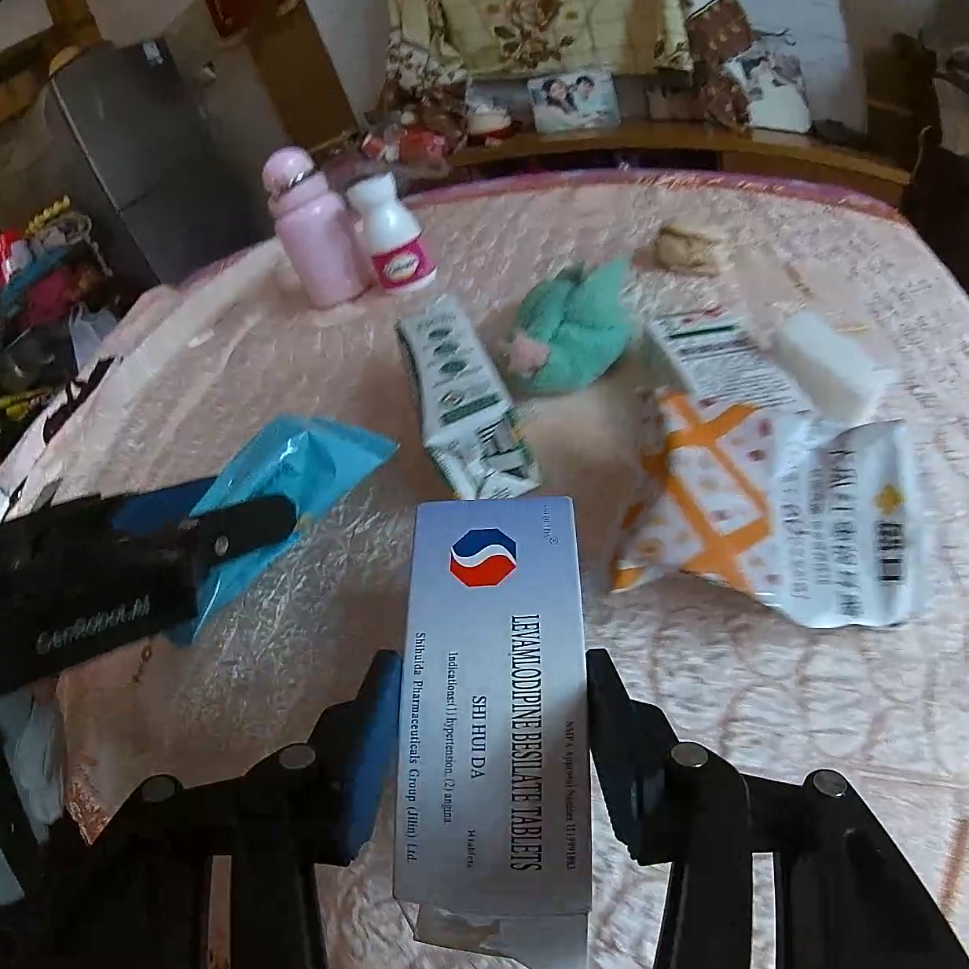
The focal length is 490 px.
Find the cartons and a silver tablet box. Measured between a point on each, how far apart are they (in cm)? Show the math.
Cartons: at (471, 409), depth ≈ 17.3 cm
Silver tablet box: at (498, 691), depth ≈ 10.4 cm
Gap across the image ≈ 8.2 cm
Depth gap = 17.3 − 10.4 = 6.9 cm
Straight-line distance = √(gap across the image² + depth gap²) = √(8.2² + 6.9²) = 10.7 cm
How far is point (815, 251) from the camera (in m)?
0.284
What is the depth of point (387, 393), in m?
0.287
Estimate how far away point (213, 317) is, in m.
0.550
